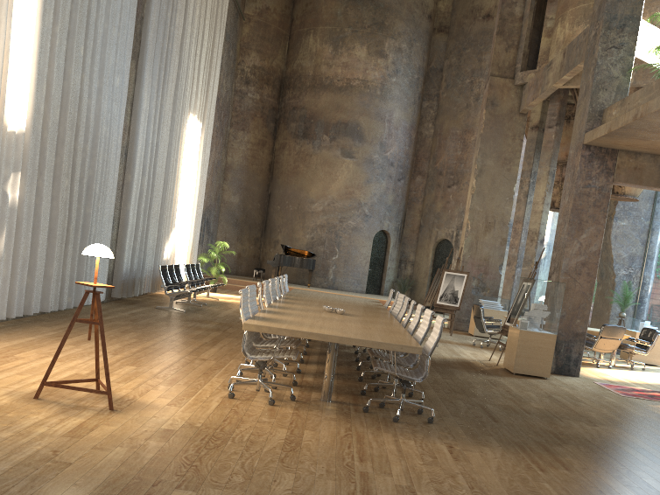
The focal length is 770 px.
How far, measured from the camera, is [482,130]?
19900 millimetres

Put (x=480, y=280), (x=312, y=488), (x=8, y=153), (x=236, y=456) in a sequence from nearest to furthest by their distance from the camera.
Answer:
(x=312, y=488) → (x=236, y=456) → (x=8, y=153) → (x=480, y=280)

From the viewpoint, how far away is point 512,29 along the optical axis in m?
20.0

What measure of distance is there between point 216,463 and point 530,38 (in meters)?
17.5

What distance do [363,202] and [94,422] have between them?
70.0 ft

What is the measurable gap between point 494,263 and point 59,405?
15297 mm

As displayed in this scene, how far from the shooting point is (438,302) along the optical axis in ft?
60.1

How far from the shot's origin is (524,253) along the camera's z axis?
62.8 ft

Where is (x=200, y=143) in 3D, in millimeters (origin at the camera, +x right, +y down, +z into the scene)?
(-3470, -2738, 21089)

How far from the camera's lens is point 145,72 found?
15043 millimetres

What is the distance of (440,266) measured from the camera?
89.3ft

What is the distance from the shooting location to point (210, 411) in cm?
645

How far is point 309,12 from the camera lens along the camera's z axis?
2721 cm

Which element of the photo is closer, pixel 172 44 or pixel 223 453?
pixel 223 453

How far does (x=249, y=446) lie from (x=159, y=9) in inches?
477

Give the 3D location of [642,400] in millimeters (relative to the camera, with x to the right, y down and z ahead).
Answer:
(4543, 2224, 10943)

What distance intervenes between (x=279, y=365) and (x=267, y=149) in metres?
18.9

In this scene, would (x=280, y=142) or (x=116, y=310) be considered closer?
(x=116, y=310)

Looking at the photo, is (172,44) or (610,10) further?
(172,44)

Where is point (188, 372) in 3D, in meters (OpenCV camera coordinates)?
(-1.53, 1.34, 8.23)

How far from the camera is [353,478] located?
4.99 meters

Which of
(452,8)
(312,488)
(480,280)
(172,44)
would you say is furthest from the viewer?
(452,8)

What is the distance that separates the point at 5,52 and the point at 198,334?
4.62 metres
